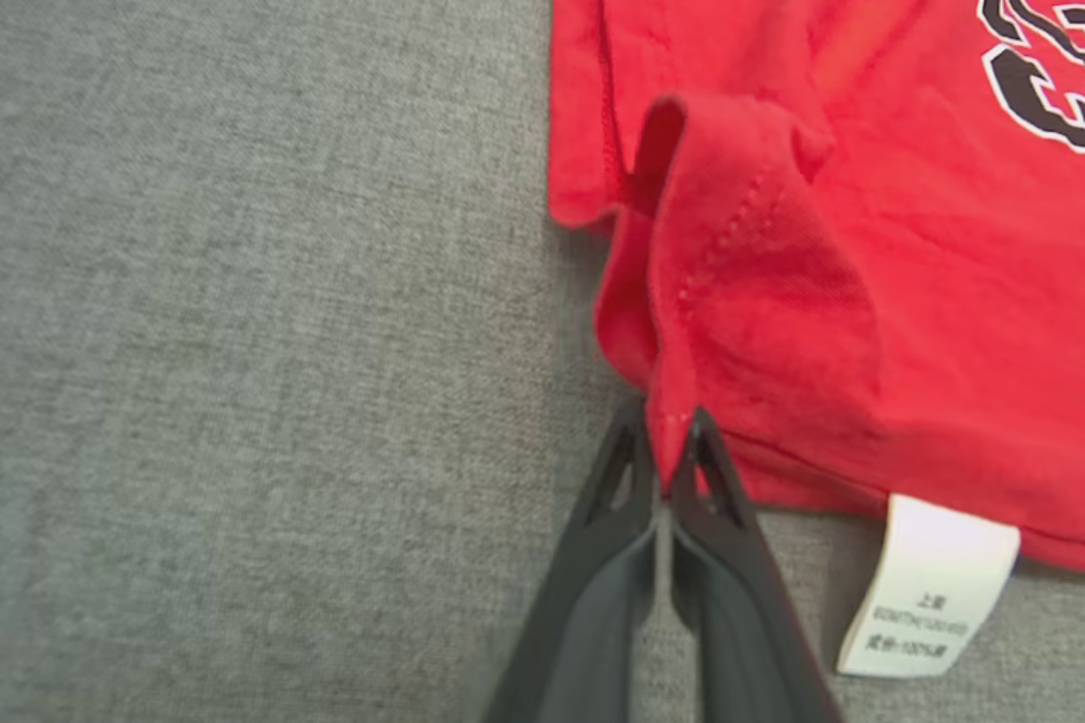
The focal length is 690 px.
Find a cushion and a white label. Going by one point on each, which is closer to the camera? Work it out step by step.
Cushion: at (96, 396), depth ≈ 9.5 cm
White label: at (929, 586), depth ≈ 11.5 cm
Comparison: 9.5 < 11.5
Closer: cushion
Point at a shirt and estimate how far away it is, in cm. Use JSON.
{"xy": [1009, 369], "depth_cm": 15.3}
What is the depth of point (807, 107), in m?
0.157
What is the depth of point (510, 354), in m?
0.118
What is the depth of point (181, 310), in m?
0.104
